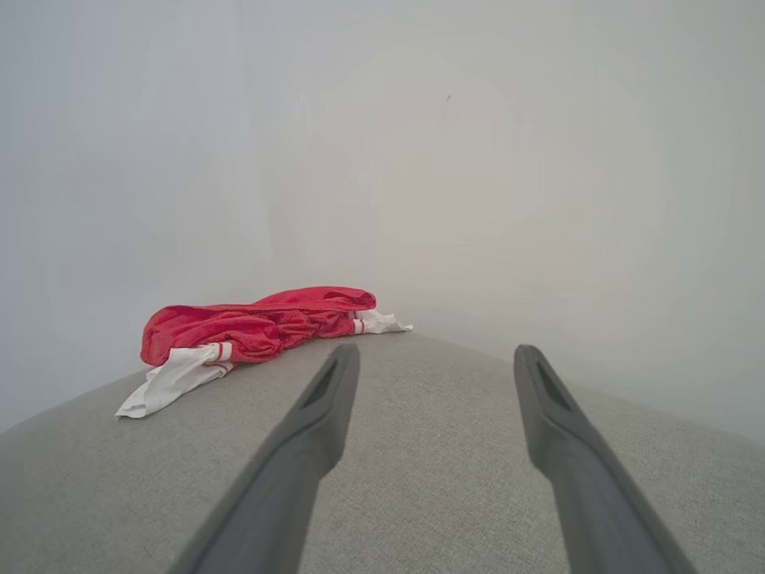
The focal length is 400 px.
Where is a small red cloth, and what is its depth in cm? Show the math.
Location: (299, 316)
Opposite edges: (142, 343), (350, 316)
Size in the image = √((350 − 142)² + (343 − 316)²) = 210 px
Real size ≈ 26.8 cm
Depth = focal length × real size ÷ size in the image = 400 × 26.8 ÷ 210 = 51.0 cm
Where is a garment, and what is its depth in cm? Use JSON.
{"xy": [199, 340], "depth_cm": 47.4}
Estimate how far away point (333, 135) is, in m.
0.78
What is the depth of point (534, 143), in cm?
55.8
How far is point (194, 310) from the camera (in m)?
0.51
